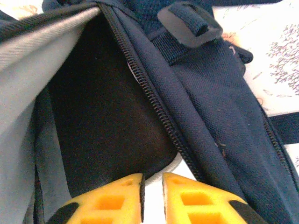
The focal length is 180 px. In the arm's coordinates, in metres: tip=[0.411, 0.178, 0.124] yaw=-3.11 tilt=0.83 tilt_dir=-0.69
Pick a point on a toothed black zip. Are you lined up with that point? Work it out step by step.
Toothed black zip: at (153, 99)
Spot straight below the gripper: (160, 178)
Offset right in the image ≈ 0.005 m (measured in the arm's xy plane; from this camera angle, the point appears left of the landing spot)
Offset up in the image ≈ 0.041 m
Image right, in the arm's axes = (cos(yaw), sin(yaw)) = (cos(-3.11), sin(-3.11)) = (-1.000, -0.032)
Image up, in the arm's axes = (-sin(yaw), cos(yaw)) = (0.032, -1.000)
Move = offset right × image right + offset up × image up = 0.005 × (-1.000, -0.032) + 0.041 × (0.032, -1.000) = (-0.004, -0.041) m
Target = tip + move = (0.411, 0.178) + (-0.004, -0.041) = (0.407, 0.137) m
Length of the move = √((-0.004)² + (-0.041)²) = 0.041 m
Lined up (within 0.02 m)? 0.041 ≥ 0.02, so no
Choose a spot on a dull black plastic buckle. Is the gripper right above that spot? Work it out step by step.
Dull black plastic buckle: at (181, 28)
Spot straight below the gripper: (160, 178)
Offset right in the image ≈ 0.010 m
Offset up in the image ≈ 0.085 m
Image right, in the arm's axes = (cos(yaw), sin(yaw)) = (cos(-3.11), sin(-3.11)) = (-1.000, -0.032)
Image up, in the arm's axes = (-sin(yaw), cos(yaw)) = (0.032, -1.000)
Move = offset right × image right + offset up × image up = 0.010 × (-1.000, -0.032) + 0.085 × (0.032, -1.000) = (-0.007, -0.085) m
Target = tip + move = (0.411, 0.178) + (-0.007, -0.085) = (0.404, 0.093) m
Length of the move = √((-0.007)² + (-0.085)²) = 0.085 m
Lined up (within 0.02 m)? 0.085 ≥ 0.02, so no
